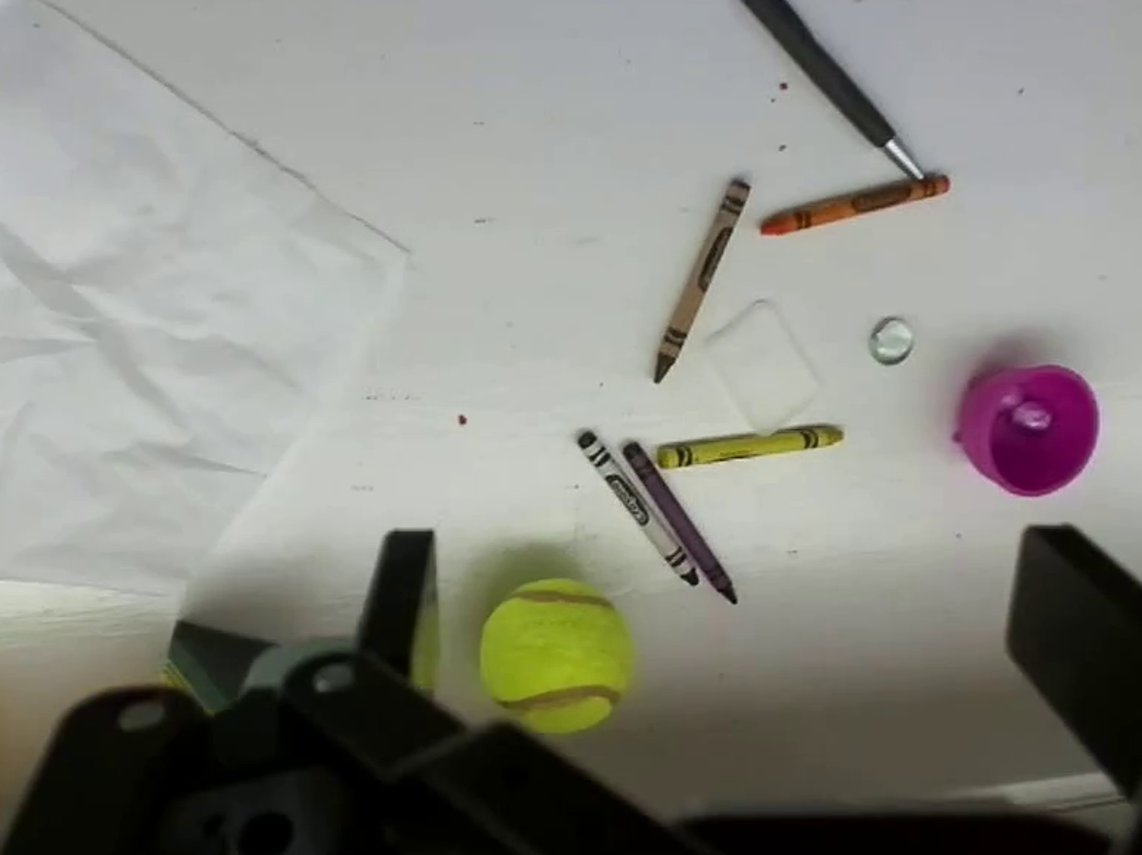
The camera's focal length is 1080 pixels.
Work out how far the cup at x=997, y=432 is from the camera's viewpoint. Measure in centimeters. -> That's 51.2cm.
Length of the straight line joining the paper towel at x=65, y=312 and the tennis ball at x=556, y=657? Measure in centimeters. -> Somewhere around 22.9cm.
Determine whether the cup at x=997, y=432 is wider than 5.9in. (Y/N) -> N
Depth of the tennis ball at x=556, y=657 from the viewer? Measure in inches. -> I'd estimate 16.6in.
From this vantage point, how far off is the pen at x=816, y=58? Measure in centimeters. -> About 45.1cm from the camera.
